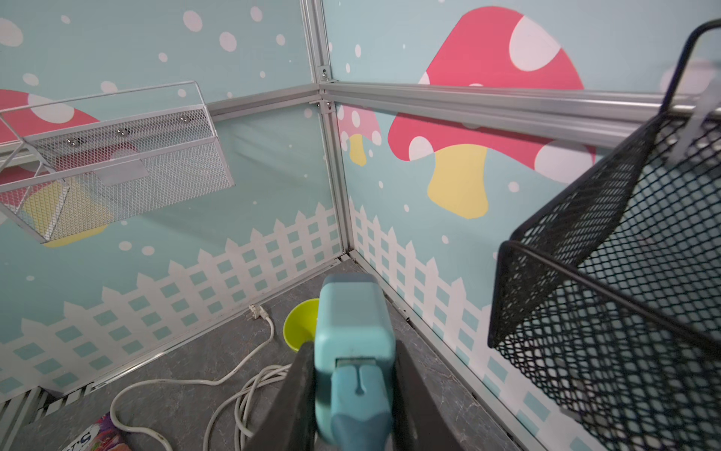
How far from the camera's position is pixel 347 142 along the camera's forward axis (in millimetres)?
599

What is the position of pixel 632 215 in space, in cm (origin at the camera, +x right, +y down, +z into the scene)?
(21.3, -0.2, 19.2)

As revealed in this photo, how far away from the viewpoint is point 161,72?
0.43m

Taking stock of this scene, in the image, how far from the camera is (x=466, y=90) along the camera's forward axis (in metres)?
0.27

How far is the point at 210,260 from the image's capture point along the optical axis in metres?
0.60

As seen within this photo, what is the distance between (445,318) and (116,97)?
2.235ft

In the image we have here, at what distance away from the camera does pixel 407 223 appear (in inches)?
19.83

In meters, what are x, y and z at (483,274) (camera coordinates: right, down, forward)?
(0.192, 0.077, 0.375)

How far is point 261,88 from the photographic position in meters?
0.52

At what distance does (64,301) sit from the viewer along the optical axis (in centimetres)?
48.2

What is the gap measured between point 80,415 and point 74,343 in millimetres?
134

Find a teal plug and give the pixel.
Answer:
(353, 312)

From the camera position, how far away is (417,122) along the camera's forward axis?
15.40 inches

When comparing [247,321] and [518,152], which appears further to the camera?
[247,321]

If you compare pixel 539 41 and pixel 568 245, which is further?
pixel 539 41

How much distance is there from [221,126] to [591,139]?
1.829ft

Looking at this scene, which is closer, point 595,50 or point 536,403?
point 595,50

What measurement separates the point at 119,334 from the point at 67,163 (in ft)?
1.19
